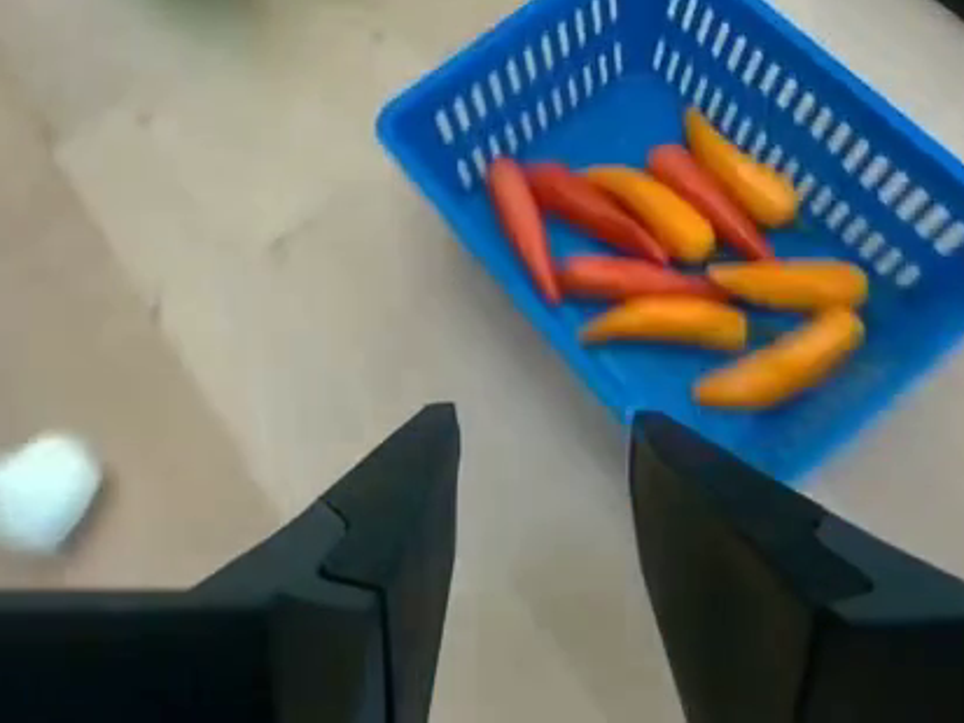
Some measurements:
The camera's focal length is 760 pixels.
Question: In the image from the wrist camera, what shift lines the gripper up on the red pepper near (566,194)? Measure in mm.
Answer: 18 millimetres to the right, 1 millimetre up

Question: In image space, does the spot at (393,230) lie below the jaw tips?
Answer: no

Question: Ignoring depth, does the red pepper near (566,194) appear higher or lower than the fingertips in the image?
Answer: higher

